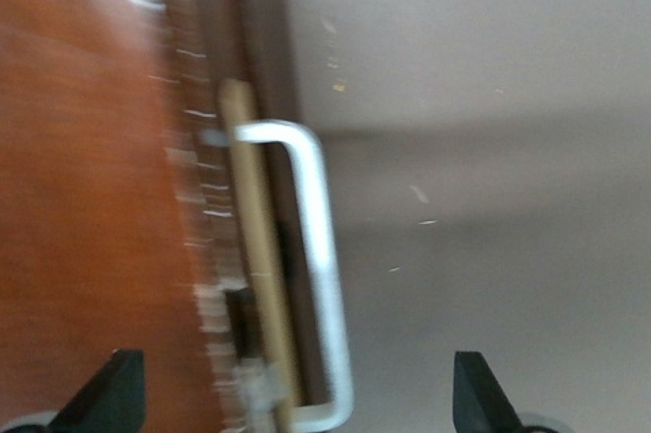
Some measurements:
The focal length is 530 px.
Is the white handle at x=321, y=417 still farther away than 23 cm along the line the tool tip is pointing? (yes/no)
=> No
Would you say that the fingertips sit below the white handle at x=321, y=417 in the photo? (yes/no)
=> No
